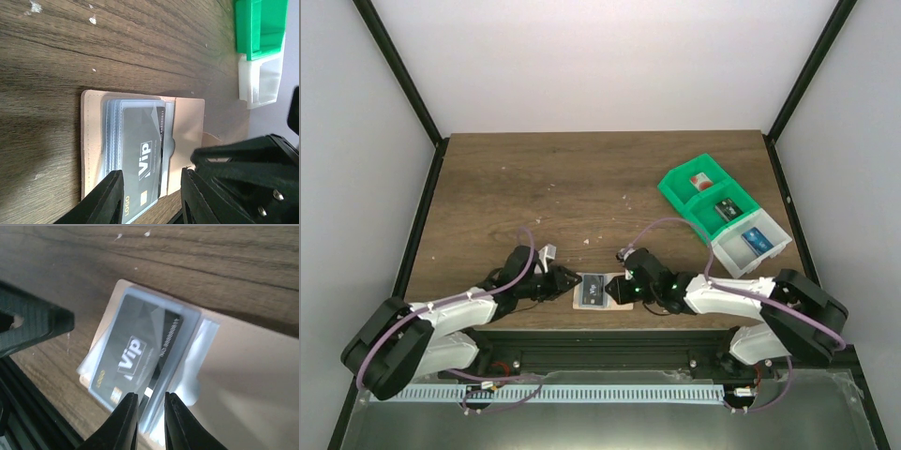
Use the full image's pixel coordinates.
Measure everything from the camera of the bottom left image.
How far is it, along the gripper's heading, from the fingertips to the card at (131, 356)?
4.6 cm
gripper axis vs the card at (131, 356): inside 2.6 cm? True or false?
True
